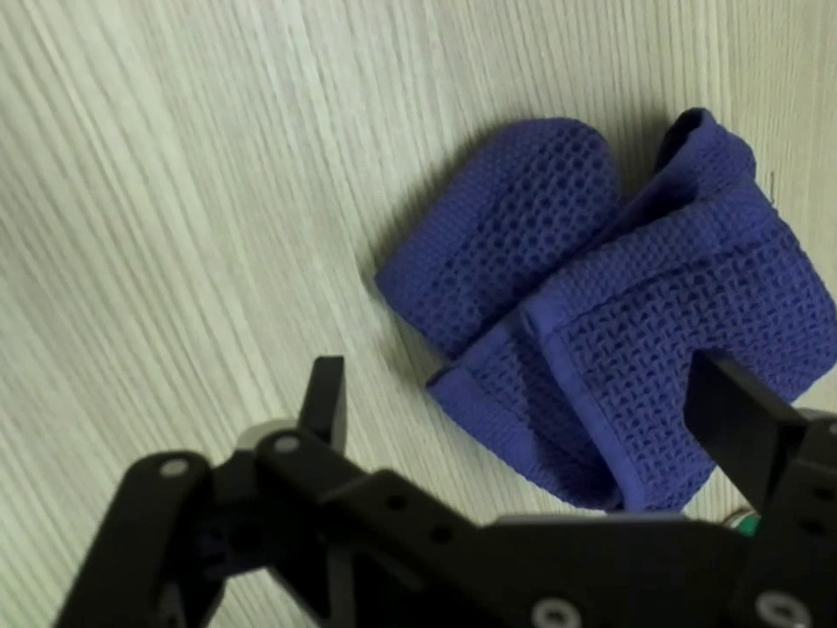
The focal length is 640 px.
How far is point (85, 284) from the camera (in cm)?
18.0
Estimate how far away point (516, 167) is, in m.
0.209
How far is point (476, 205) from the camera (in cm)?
21.0
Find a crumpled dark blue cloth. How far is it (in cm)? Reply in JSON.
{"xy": [618, 324], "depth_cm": 20.4}
